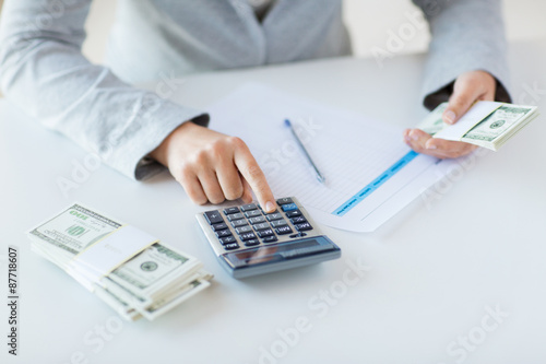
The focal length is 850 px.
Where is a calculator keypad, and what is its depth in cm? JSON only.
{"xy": [257, 224], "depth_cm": 79.4}
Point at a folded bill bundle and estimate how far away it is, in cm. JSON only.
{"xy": [119, 262], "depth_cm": 73.5}
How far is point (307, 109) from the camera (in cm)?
102.4
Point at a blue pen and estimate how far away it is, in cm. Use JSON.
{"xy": [305, 152], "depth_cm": 92.9}
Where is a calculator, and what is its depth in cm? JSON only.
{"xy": [265, 238], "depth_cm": 77.4}
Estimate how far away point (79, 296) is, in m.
0.738
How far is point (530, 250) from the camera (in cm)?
78.4
